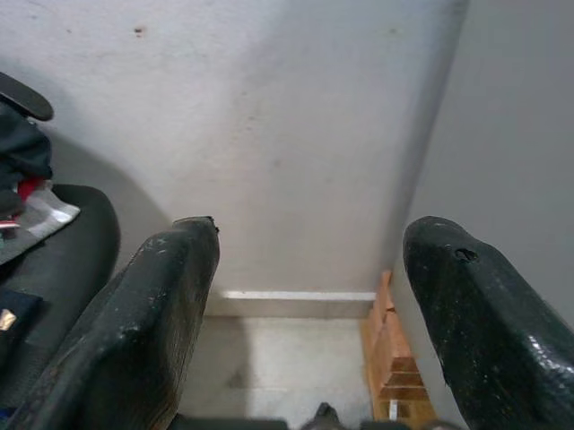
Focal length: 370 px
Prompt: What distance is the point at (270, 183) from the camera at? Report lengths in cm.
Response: approx. 67.5 cm

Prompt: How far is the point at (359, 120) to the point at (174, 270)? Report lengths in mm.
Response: approx. 566 mm

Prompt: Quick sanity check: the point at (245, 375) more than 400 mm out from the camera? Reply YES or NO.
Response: YES

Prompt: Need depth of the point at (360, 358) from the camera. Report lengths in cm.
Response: approx. 86.4 cm

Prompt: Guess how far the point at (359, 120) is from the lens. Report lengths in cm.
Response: approx. 59.5 cm

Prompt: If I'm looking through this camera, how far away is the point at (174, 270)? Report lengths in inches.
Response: approx. 2.7 in

